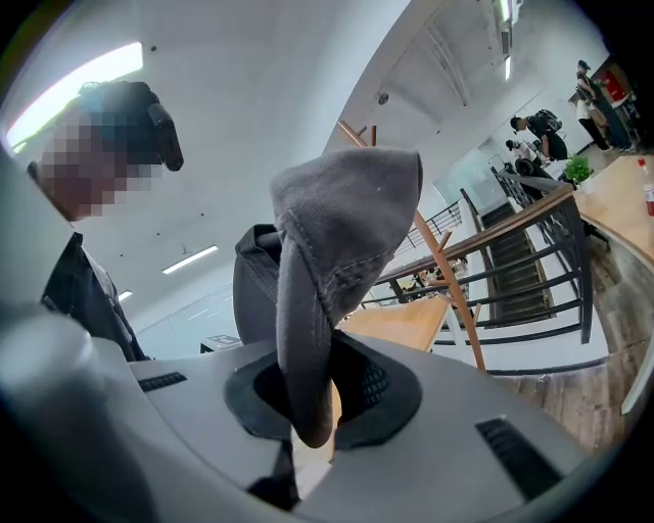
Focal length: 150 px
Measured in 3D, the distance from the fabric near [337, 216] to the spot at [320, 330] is 2.5 inches.
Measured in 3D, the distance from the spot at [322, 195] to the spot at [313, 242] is 1.1 inches.
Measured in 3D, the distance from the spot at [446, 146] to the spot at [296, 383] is 228.2 inches.
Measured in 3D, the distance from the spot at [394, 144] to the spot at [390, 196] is 179.1 inches.
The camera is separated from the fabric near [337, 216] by 3.3 inches.
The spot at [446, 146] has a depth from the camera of 128.3 inches.
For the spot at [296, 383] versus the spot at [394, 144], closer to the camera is the spot at [296, 383].
